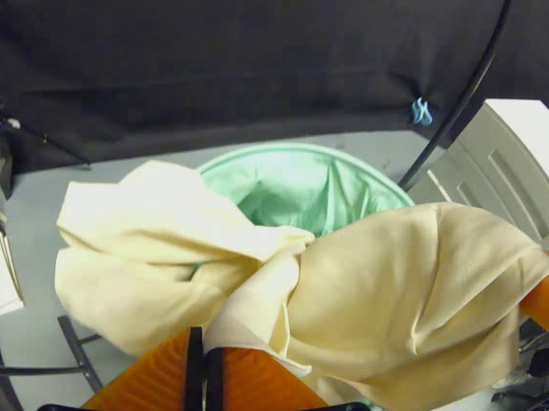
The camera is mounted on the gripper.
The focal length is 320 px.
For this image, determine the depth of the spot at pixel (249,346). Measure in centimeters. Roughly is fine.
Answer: Approx. 12 centimeters
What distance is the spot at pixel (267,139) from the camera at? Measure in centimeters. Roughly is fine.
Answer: Approx. 111 centimeters
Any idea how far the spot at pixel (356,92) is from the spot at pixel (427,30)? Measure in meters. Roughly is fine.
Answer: Approx. 0.37 meters
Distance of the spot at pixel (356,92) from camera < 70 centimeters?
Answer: No
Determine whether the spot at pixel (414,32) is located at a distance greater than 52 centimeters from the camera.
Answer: Yes
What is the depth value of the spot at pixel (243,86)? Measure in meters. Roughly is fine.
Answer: Approx. 0.85 meters
